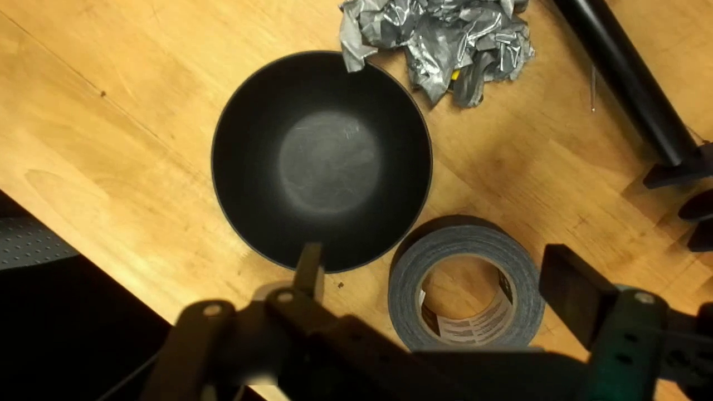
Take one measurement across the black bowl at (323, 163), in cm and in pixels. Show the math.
Real size ≈ 16.9 cm
Edges: (217, 124), (424, 201)
Size in the image = √((424 - 217)² + (201 - 124)²) = 221 px
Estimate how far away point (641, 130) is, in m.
0.320
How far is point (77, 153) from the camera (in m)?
0.405
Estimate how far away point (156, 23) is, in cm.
37.3
